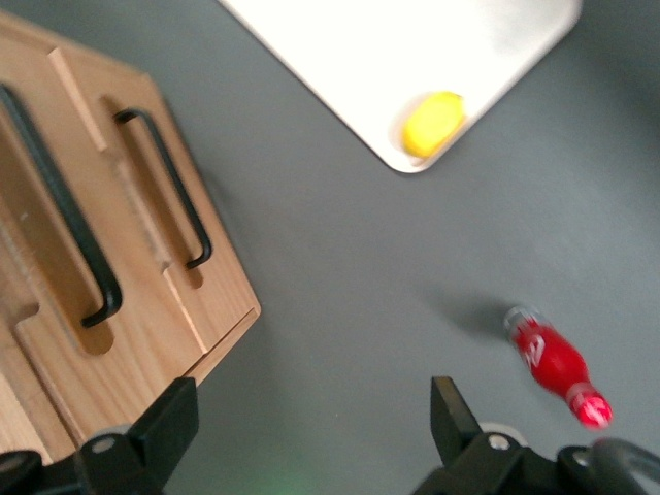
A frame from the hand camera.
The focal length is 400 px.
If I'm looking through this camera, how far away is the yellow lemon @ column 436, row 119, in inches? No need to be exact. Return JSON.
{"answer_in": 17}
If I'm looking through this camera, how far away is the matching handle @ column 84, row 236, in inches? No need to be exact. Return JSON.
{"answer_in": 10}
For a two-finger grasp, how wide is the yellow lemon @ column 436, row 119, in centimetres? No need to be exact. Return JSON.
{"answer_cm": 5}
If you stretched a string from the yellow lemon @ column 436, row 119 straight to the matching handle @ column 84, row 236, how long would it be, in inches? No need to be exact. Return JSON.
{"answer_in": 14}
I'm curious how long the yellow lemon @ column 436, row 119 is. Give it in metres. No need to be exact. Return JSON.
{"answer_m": 0.08}
